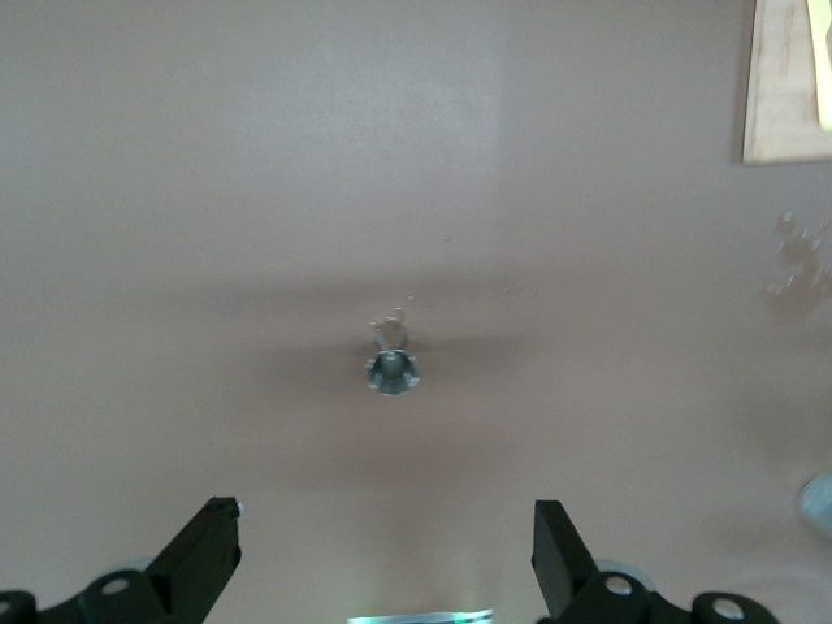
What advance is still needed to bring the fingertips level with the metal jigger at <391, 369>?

34.8 cm ahead.

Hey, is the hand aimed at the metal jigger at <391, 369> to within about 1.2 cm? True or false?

False

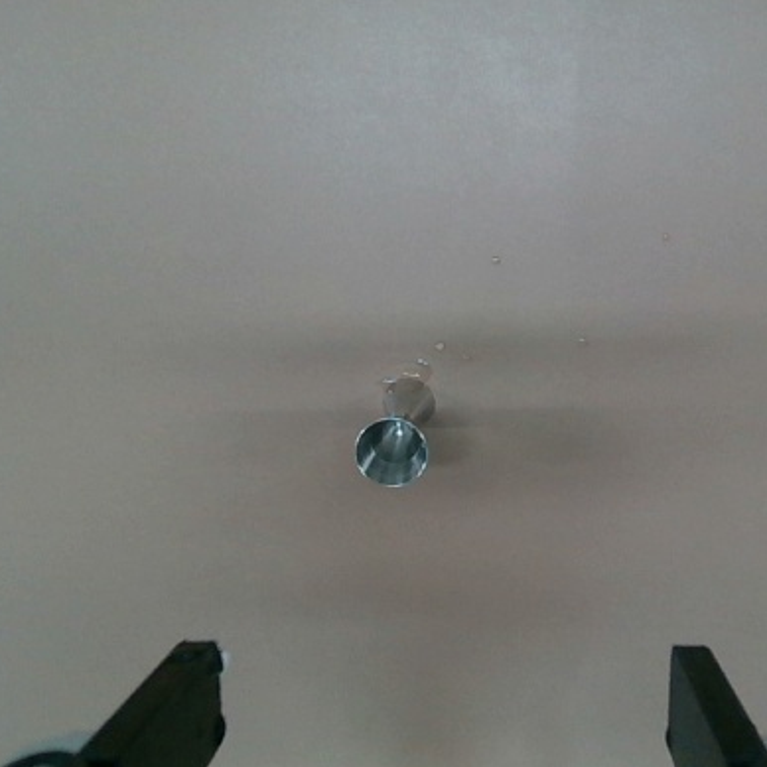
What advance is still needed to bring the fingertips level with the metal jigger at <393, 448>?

35.9 cm ahead.

